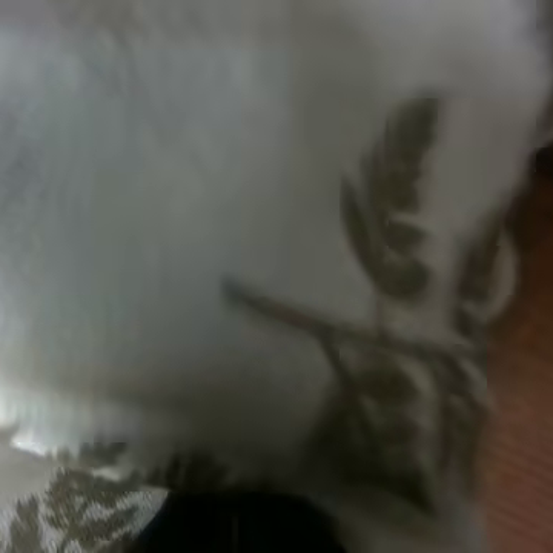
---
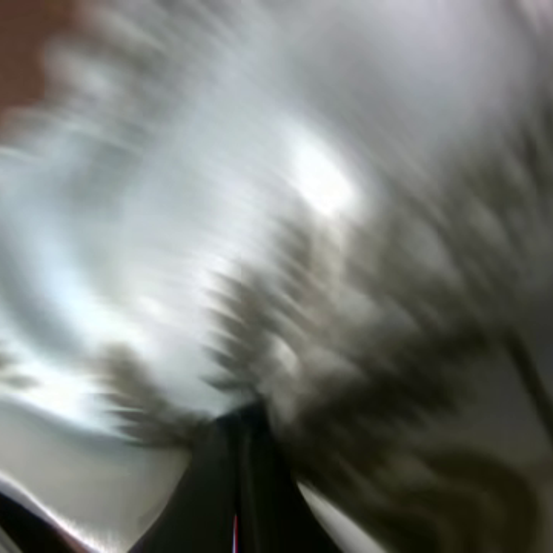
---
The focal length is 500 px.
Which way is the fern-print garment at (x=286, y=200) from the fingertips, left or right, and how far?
1.4 centimeters to the right

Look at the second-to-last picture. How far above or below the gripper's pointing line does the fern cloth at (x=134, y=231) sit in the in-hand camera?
3.4 centimeters up

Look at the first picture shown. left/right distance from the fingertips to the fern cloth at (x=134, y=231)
2.2 centimeters to the left

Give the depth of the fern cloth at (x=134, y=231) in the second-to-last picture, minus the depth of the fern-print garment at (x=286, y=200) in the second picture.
-3.7 centimeters

